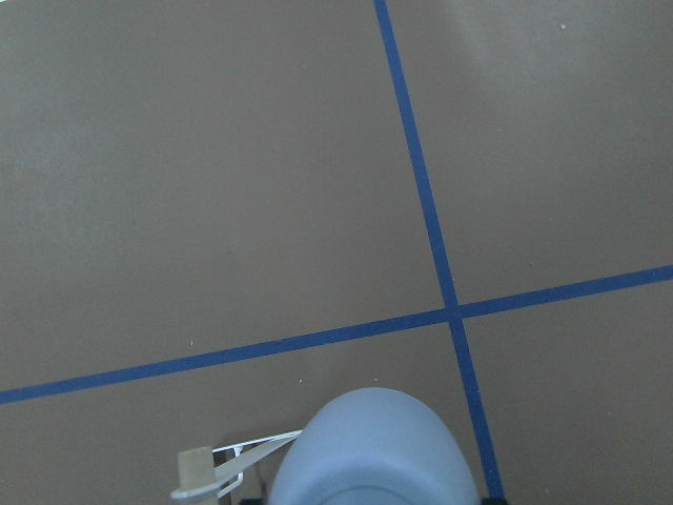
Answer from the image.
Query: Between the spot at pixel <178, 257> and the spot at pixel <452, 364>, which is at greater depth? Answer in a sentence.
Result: Seen from the camera, of the spot at pixel <178, 257> and the spot at pixel <452, 364> the further one is the spot at pixel <178, 257>.
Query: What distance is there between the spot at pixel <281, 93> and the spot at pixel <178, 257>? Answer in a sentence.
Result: The spot at pixel <178, 257> lies at a distance from the spot at pixel <281, 93> of about 16.6 cm.
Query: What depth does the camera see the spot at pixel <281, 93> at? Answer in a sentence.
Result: The estimated depth of the spot at pixel <281, 93> from the camera is 42.4 cm.
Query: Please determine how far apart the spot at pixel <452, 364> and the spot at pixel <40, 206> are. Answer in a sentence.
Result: As the crow flies, the spot at pixel <452, 364> to the spot at pixel <40, 206> is 38.0 cm.
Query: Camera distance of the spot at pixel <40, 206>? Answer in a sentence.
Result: From the viewpoint of this photo, the spot at pixel <40, 206> is 43.7 cm away.
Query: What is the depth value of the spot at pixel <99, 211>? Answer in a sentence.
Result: The camera's distance to the spot at pixel <99, 211> comes out to 42.6 cm.
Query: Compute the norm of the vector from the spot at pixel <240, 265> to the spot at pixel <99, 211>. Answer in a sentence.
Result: Measured point to point, the spot at pixel <240, 265> and the spot at pixel <99, 211> are 14.1 cm apart.
